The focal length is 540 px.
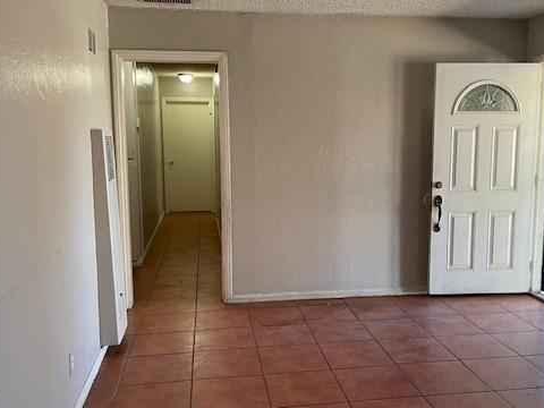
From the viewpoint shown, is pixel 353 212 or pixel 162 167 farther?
pixel 162 167

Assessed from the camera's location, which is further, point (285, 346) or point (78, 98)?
point (285, 346)

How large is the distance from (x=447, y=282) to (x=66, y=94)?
3.32 metres

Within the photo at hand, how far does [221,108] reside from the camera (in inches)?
172

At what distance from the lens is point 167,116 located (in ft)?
32.1

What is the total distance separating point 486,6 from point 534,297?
243 centimetres

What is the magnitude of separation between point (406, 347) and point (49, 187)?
2397mm

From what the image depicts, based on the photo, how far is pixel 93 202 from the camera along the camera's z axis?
326cm

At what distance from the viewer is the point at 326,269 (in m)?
4.61

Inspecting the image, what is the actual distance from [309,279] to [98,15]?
258cm

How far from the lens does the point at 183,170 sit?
32.8ft

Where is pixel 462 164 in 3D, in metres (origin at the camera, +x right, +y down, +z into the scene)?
(1.58, -0.32, 4.43)

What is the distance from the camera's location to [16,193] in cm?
195

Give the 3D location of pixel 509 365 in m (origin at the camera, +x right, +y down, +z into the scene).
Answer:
(1.44, 0.98, 3.22)

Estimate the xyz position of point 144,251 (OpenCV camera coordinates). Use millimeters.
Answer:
(-1452, 537, 6296)

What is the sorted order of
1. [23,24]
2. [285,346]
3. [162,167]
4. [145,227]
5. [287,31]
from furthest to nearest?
[162,167] → [145,227] → [287,31] → [285,346] → [23,24]

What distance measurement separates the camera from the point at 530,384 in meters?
2.97

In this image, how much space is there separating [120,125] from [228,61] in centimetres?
97

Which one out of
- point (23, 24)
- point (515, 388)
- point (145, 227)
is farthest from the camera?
point (145, 227)

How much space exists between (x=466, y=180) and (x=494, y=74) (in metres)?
0.89

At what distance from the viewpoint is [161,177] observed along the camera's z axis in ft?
31.6

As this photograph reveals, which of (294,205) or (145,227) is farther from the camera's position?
(145,227)

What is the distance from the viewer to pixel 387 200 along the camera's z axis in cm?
459
